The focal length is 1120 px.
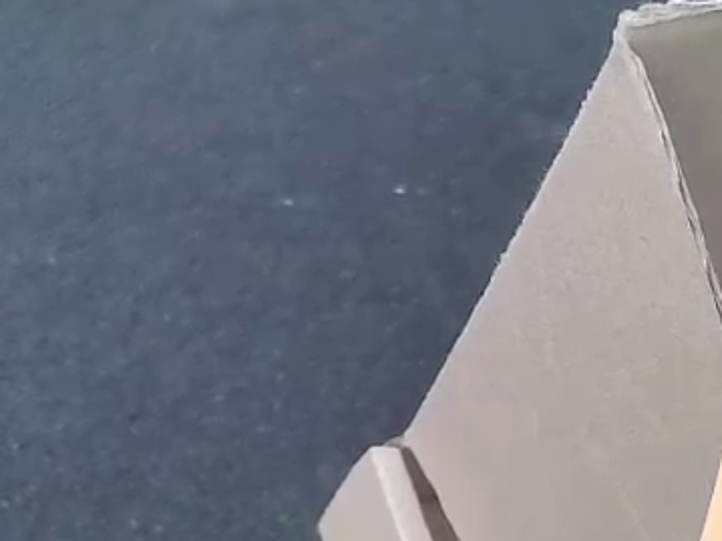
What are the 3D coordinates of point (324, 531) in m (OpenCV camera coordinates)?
(-0.009, 0.071, 0.294)

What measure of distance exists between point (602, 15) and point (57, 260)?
8.46 inches

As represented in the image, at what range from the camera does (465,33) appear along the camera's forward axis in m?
0.378

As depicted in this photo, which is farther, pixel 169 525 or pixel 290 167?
pixel 290 167

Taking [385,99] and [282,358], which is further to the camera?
[385,99]

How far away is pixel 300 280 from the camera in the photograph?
1.079 feet

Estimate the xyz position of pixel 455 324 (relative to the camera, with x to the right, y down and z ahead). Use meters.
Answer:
(0.028, 0.016, 0.332)

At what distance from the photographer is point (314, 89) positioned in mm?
358

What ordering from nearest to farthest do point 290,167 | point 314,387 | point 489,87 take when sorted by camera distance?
point 314,387, point 290,167, point 489,87

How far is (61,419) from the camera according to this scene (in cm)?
29.9

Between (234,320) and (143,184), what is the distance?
0.170 ft

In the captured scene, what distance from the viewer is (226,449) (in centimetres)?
30.4

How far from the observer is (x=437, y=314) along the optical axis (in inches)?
13.07

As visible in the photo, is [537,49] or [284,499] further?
[537,49]

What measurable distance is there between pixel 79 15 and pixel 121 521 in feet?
0.556

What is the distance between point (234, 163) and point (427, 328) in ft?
0.256

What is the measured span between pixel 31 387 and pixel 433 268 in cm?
12.5

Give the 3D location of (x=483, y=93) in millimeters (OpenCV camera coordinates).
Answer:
(41, -59, 368)

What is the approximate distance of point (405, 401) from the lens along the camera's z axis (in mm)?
320

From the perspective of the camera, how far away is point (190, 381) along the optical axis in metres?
0.311

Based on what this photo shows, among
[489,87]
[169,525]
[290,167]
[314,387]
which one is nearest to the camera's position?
[169,525]

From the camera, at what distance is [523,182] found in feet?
1.171

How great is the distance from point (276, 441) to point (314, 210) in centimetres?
7.4
